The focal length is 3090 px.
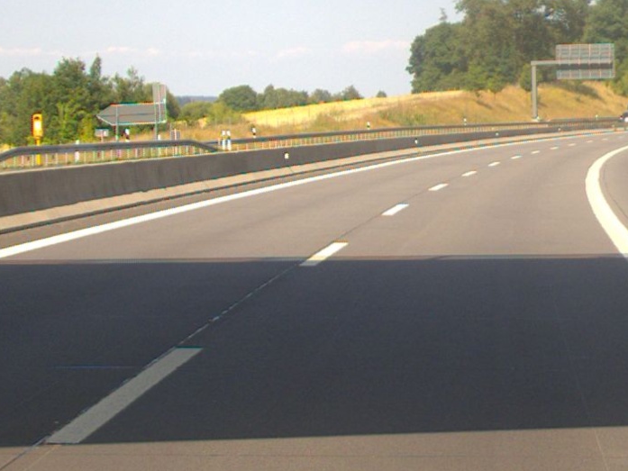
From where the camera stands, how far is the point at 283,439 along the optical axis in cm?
1480

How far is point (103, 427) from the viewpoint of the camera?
50.3 feet

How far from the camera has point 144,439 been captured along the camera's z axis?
14.7 meters

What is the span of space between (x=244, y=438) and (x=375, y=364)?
442cm

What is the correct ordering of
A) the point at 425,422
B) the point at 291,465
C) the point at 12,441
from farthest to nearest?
the point at 425,422 → the point at 12,441 → the point at 291,465

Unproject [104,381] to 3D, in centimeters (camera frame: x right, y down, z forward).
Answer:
(-121, 83, 1796)

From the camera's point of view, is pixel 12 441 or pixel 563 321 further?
pixel 563 321

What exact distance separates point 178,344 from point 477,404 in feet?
15.0

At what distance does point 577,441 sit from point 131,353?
5.77 m

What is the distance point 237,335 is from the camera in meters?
21.8

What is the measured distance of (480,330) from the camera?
73.3 ft

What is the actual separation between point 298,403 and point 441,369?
101 inches

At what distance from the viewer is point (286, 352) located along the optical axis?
2015 centimetres

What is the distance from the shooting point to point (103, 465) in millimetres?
13754

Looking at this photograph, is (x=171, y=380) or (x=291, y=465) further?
(x=171, y=380)

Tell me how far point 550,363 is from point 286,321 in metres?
4.26

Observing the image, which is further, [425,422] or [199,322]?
[199,322]

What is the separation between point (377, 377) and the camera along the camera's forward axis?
1846 cm

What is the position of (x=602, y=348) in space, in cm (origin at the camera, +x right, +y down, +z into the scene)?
(192, 75, 2057)

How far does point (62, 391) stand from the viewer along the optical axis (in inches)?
679

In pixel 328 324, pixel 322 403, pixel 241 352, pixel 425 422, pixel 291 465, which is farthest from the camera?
pixel 328 324

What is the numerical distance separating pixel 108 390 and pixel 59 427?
182 centimetres

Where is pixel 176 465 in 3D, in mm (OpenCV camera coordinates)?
(-607, 1009, 13768)
